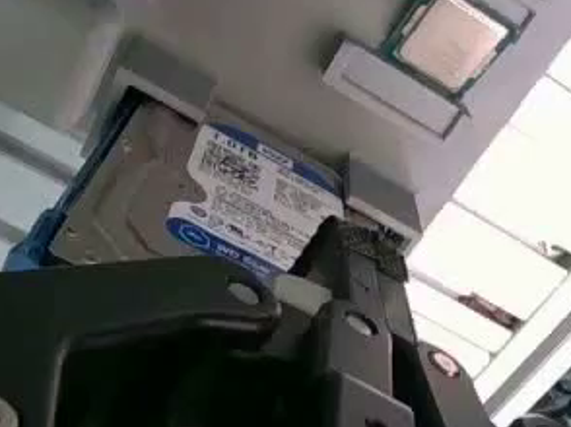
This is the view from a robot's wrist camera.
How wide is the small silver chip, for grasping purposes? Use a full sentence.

Width-wise, the small silver chip comes in at 0.033 m.

